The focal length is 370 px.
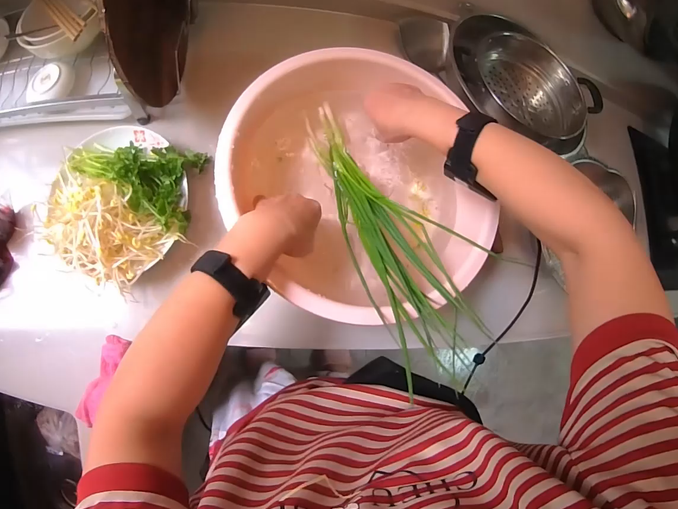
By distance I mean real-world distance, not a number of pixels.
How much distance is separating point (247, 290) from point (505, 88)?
0.633 meters

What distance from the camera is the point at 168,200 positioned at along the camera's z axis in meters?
0.399

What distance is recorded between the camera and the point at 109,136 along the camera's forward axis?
0.426 meters

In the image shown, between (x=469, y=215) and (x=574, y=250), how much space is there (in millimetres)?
223

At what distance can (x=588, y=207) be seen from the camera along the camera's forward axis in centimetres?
22.8

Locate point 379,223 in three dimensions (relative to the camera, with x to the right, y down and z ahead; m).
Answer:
(0.048, -0.035, 0.423)

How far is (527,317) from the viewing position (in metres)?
0.537

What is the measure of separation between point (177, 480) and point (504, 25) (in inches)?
33.49

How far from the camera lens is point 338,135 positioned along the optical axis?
18.75 inches

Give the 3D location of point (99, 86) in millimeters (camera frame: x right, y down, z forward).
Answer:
(-371, -262, 437)

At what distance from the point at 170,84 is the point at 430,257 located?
0.405m

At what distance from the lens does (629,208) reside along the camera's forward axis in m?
0.543

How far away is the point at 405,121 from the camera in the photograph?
1.186ft

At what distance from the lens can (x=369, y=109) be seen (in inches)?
16.02

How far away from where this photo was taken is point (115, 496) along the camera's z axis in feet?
0.504

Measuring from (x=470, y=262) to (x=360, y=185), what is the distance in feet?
0.532

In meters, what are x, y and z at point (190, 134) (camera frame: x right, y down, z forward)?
(-0.220, -0.179, 0.492)
